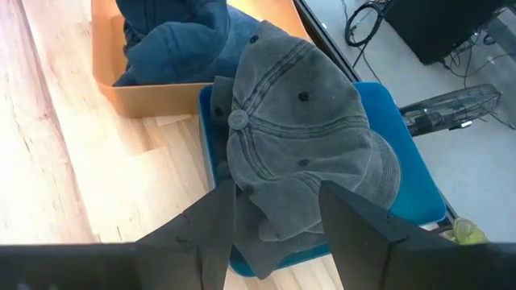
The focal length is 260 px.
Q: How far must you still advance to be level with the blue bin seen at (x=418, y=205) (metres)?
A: 0.171 m.
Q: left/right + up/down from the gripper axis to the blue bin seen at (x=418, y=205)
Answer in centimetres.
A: Right 18.1 cm / down 12.0 cm.
